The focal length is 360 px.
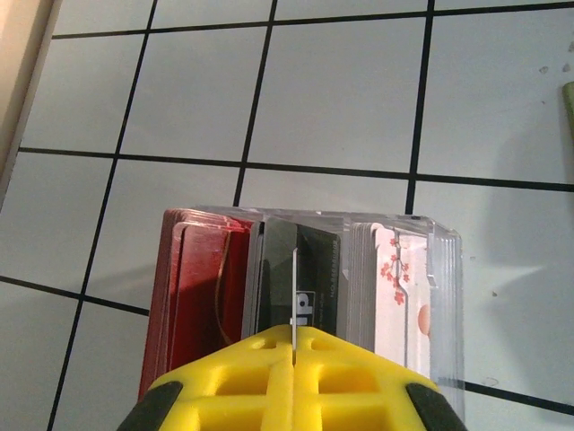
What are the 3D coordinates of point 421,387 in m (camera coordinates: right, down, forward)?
(0.024, 0.030, 0.062)

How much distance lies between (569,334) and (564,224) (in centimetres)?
5.0

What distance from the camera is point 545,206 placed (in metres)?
0.17

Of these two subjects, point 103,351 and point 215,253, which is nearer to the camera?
point 215,253

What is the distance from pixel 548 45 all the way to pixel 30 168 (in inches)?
13.86

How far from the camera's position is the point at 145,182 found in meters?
0.24

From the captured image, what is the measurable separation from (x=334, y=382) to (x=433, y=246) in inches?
4.82

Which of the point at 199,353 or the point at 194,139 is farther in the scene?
the point at 194,139

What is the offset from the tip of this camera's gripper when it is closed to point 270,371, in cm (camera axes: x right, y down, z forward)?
(-0.4, -0.4, -2.4)

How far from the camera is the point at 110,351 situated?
0.22 meters

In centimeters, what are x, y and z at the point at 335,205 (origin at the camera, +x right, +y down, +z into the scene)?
(2.8, -0.7, 20.0)

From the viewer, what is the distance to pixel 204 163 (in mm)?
230

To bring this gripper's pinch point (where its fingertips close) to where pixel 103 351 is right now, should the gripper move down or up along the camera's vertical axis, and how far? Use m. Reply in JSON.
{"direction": "down", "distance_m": 0.051}

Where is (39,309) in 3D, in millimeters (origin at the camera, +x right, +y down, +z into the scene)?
(-171, 64, 244)

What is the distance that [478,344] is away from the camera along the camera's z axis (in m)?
0.17

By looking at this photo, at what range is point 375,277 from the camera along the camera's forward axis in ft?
0.45

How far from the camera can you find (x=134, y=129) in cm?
25.2

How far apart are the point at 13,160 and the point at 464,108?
32.7cm

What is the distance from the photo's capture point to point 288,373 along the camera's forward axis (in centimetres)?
6.8

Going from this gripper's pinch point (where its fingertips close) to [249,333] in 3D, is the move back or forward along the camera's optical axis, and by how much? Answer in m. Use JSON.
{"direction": "forward", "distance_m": 0.039}

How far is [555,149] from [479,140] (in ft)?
0.11

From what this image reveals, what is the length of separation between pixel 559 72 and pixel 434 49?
63 mm

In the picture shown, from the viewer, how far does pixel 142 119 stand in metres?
0.25

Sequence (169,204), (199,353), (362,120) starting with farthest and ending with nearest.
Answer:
(169,204) > (362,120) > (199,353)

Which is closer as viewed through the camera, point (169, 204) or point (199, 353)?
point (199, 353)

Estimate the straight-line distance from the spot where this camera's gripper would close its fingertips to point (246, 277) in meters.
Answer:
0.05

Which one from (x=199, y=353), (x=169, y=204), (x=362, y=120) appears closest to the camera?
(x=199, y=353)
